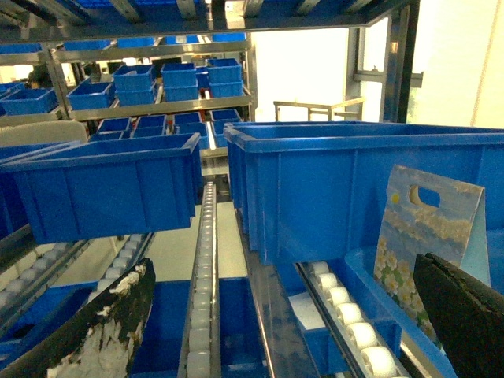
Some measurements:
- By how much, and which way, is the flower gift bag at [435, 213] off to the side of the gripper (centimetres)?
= right: 15.2
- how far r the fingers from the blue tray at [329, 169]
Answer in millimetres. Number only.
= 316
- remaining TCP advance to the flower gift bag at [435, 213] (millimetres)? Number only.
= 168
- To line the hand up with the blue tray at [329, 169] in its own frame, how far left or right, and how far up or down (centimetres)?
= right: 7.9 / down: 10.6
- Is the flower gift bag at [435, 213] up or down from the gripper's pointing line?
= down
